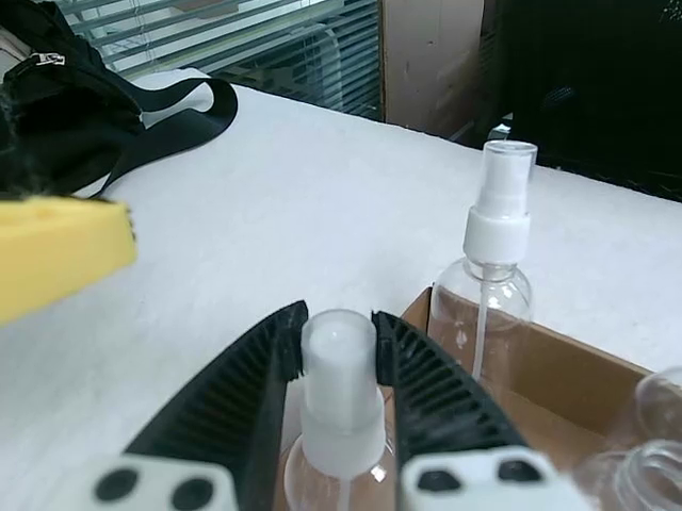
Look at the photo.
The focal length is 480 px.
Prompt: Camera-to-surface at (553,241) range? Reply in plain English.
Response: From the look of it, the surface at (553,241) is 35.5 cm from the camera.

Prompt: I want to know how far the surface at (588,449) is from the camera. Reply in plain English.
Response: The camera's distance to the surface at (588,449) comes out to 23.6 cm.

Prompt: Which has more distance from the camera: the surface at (130,398) or the surface at (604,219)? Reply in plain English.
Response: For the surface at (604,219) versus the surface at (130,398), the deeper object is the surface at (604,219).

Prompt: Tell me whether the surface at (601,88) is closer to the camera than the surface at (80,305).
Response: no

Prompt: Range to the surface at (635,131)? Reply in plain English.
Response: The surface at (635,131) appears at a camera distance of 51.1 cm.

Prompt: How far are the surface at (80,305) and the surface at (553,241) from each other? Reply in plain English.
Response: distance from the surface at (80,305) to the surface at (553,241) is roughly 33.9 cm

